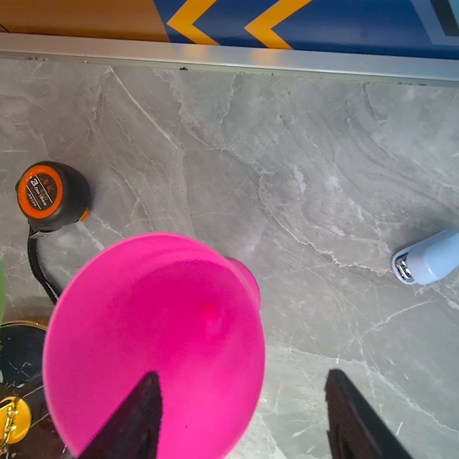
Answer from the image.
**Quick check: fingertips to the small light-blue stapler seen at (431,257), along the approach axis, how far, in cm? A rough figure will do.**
13 cm.

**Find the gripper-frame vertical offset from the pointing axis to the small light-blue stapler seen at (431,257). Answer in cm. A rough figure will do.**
3 cm down.

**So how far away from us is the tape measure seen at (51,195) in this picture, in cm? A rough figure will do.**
25 cm.

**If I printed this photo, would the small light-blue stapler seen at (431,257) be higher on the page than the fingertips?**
Yes.

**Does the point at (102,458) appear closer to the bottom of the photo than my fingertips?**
Yes.

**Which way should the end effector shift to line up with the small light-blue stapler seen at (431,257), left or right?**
Right.

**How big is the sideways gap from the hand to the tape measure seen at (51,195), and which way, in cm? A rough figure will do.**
17 cm to the left.

